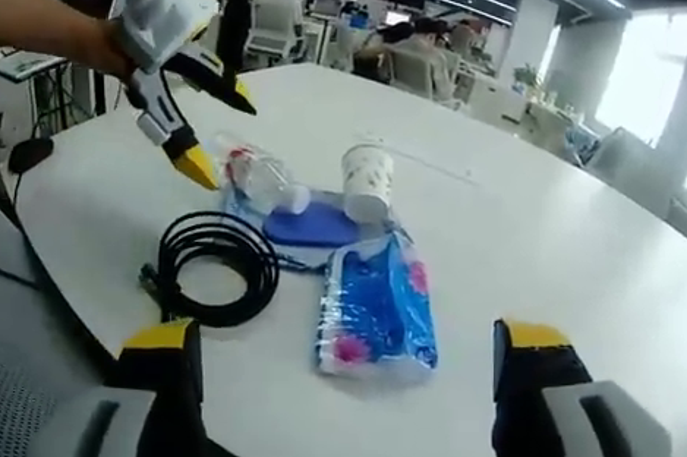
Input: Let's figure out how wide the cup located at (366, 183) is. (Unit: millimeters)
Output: Around 56 millimeters
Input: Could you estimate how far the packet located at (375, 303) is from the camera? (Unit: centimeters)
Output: Around 26.3 centimeters
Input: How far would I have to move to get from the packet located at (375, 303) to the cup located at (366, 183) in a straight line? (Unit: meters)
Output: Around 0.144 meters
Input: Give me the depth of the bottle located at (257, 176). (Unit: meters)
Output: Around 0.353 meters
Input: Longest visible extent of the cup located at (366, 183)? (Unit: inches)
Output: Around 4.1 inches
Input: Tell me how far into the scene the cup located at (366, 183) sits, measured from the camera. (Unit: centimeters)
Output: Around 35.6 centimeters
